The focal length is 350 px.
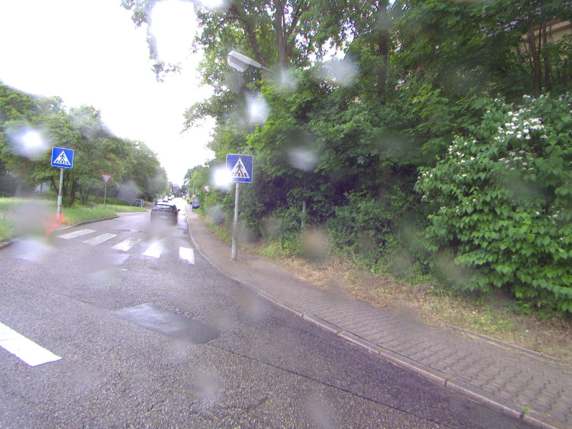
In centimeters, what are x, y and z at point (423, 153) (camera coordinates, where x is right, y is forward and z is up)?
(283, 740, 120)

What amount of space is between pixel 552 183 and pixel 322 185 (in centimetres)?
592

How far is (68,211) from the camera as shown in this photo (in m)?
17.8

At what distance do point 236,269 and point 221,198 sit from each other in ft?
22.4

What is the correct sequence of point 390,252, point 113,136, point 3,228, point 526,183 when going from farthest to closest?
point 113,136 > point 3,228 > point 390,252 > point 526,183

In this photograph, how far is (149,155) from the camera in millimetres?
65255

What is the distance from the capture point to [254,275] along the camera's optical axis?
29.2ft

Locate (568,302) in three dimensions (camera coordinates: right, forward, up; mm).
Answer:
(4136, 5251, -1238)

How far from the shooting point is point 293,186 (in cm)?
1215

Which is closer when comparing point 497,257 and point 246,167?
point 497,257

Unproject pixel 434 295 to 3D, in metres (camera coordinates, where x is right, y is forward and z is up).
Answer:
(2.96, 7.08, -1.56)

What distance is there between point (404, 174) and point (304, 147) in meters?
3.33

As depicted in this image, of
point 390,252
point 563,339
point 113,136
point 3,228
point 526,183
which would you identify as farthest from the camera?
point 113,136

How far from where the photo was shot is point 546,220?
548 cm

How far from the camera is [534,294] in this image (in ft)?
18.8

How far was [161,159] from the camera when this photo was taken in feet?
238

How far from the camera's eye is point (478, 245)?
599 centimetres

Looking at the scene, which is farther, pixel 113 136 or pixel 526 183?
pixel 113 136

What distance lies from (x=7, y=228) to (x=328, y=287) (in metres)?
8.79

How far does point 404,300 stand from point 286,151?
16.2 ft

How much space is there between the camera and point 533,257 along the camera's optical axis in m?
5.51

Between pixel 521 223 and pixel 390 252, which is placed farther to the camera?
pixel 390 252

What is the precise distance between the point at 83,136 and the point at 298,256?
1631cm
